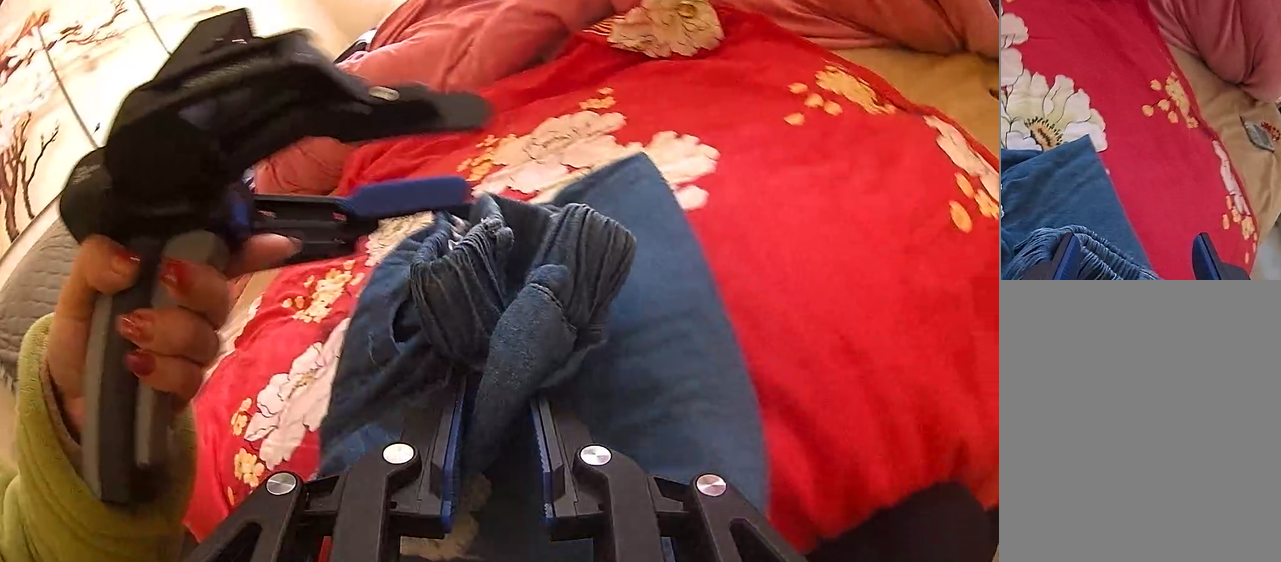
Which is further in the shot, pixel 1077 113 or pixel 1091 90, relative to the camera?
pixel 1091 90

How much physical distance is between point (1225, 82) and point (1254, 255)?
422 mm

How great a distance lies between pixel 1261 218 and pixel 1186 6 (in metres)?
0.410

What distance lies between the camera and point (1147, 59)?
41.6cm

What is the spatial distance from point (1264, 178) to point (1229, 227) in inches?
9.28

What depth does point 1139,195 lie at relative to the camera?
0.907ft

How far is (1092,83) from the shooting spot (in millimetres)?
322

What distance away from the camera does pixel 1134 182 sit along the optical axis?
283 millimetres

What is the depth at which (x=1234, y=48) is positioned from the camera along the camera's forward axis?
1.813 feet

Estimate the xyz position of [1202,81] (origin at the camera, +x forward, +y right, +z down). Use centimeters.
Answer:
(58.3, 12.6, -12.0)

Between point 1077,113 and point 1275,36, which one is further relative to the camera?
point 1275,36

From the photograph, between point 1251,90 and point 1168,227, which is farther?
point 1251,90

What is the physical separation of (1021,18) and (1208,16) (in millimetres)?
361

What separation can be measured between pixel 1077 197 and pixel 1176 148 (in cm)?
19.3

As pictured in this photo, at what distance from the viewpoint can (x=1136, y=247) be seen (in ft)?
0.683

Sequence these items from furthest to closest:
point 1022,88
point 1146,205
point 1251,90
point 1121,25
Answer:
point 1251,90, point 1121,25, point 1146,205, point 1022,88

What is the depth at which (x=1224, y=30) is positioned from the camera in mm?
524

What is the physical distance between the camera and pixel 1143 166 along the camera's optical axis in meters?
0.305

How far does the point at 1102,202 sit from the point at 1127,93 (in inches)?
7.15

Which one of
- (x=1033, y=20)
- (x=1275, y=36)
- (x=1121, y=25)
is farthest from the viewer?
(x=1275, y=36)

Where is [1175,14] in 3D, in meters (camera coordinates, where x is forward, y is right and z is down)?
(0.540, 0.068, -0.249)

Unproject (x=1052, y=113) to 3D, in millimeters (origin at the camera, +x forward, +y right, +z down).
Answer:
(258, -80, -26)

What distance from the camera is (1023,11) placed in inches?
11.77
